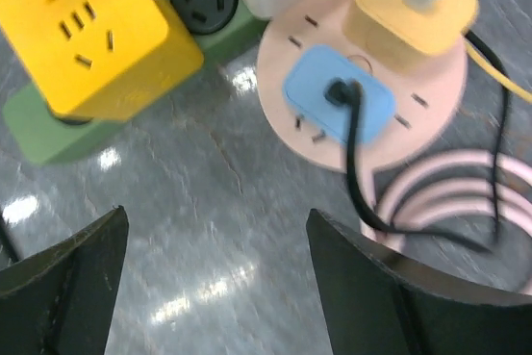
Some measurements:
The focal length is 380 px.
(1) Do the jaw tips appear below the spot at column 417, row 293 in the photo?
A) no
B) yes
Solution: A)
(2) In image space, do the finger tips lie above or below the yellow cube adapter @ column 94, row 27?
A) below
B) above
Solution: A)
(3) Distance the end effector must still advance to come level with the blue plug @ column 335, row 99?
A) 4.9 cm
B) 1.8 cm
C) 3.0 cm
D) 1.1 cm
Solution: C)
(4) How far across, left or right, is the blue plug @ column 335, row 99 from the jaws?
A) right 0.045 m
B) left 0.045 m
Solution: A)
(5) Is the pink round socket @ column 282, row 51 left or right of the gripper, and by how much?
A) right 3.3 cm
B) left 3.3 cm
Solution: A)
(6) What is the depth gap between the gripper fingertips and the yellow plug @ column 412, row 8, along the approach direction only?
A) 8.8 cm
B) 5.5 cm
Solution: B)
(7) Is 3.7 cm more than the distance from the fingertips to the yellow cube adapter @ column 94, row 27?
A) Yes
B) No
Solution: B)
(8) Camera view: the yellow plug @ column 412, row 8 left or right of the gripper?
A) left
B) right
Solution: B)
